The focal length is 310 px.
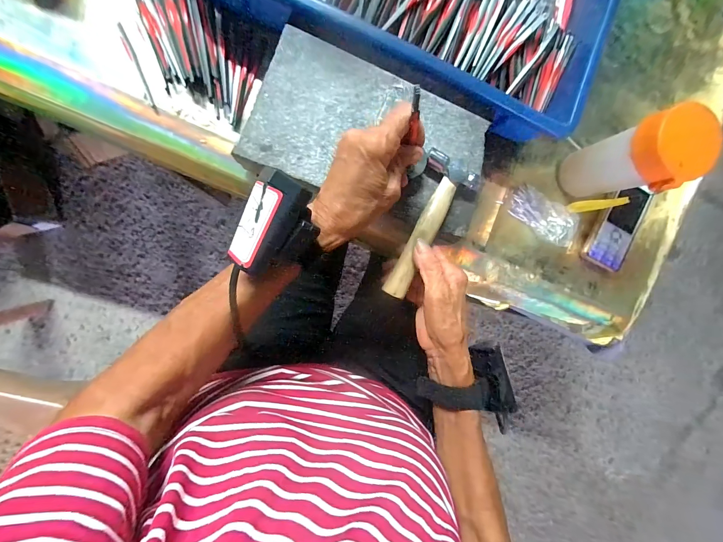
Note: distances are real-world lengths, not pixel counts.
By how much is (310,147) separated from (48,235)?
2.711 feet

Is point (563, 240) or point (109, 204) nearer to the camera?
point (563, 240)

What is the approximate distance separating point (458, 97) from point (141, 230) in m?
0.82

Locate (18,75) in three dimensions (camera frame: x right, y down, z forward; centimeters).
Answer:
(-34.1, -19.5, 31.2)

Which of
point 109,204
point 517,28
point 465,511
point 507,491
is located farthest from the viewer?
point 507,491

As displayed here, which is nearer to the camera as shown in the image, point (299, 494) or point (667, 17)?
point (299, 494)

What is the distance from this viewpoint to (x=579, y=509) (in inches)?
46.03

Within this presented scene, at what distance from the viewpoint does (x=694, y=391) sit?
1.23 metres

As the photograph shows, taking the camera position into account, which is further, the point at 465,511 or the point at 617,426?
the point at 617,426

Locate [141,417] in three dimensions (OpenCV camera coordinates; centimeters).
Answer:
(-15.2, 10.1, 21.7)

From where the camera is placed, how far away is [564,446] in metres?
1.09

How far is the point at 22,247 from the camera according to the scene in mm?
745

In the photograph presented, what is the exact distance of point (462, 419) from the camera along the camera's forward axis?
0.30 meters

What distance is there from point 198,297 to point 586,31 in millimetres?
484

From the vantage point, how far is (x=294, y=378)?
308 millimetres

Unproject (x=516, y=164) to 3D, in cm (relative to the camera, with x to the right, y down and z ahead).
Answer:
(19.9, -13.7, 40.3)

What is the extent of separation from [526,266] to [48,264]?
41.08 inches

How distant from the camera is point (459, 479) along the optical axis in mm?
302

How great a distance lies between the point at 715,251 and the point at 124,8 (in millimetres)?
1638

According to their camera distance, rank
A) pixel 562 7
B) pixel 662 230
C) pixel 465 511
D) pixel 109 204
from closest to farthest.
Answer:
pixel 465 511 < pixel 562 7 < pixel 662 230 < pixel 109 204

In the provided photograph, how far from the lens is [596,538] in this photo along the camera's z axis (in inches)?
47.92

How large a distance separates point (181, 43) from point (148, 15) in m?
0.05

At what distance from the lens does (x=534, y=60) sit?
341 millimetres
